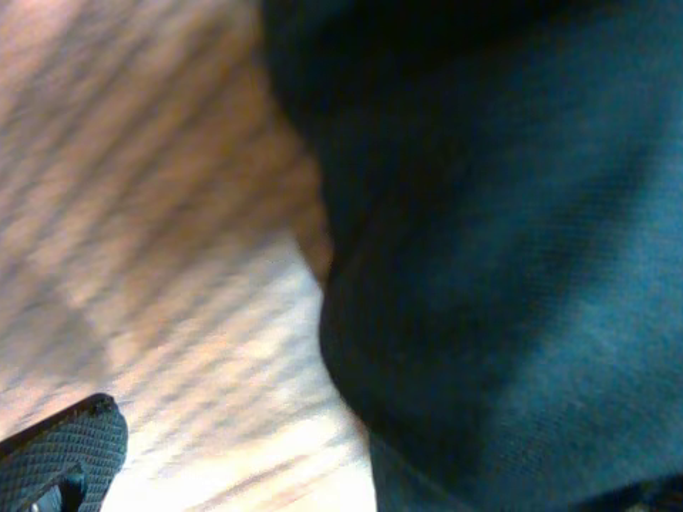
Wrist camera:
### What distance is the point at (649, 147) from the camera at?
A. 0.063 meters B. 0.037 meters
A.

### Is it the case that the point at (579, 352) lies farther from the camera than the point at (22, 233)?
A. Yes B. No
B.

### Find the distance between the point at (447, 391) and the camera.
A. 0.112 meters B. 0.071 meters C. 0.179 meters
B.

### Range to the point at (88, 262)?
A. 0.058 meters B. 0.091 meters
B.

